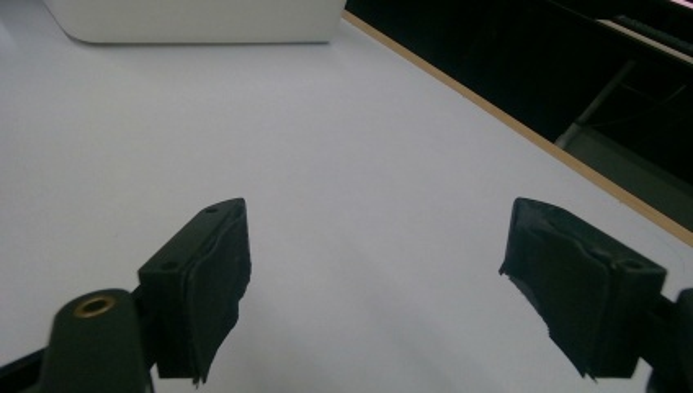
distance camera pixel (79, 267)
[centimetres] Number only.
14.7

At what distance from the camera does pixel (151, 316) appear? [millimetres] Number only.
62

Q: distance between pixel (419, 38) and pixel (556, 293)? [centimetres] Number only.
161.6

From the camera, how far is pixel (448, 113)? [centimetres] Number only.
38.0

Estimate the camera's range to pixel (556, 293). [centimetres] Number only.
8.0

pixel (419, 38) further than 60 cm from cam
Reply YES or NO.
YES.

